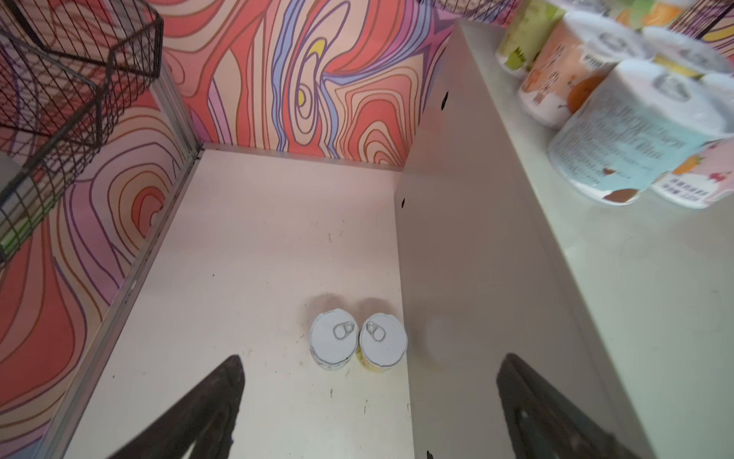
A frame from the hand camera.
**Is the spot at pixel (651, 370) at a shallower depth than the spot at pixel (335, 391)? Return a boolean.**
True

**I'd like to know the distance between the spot at pixel (533, 398) and the spot at pixel (392, 87).**
58.5 centimetres

**Could you figure out which of the spot at pixel (85, 324) and the spot at pixel (533, 398) is farther away?**
The spot at pixel (85, 324)

**how far the spot at pixel (651, 370) from the spot at pixel (335, 391)**
37.7 centimetres

**In this picture, how far from the camera is the spot at pixel (142, 319)?**
41.1 centimetres

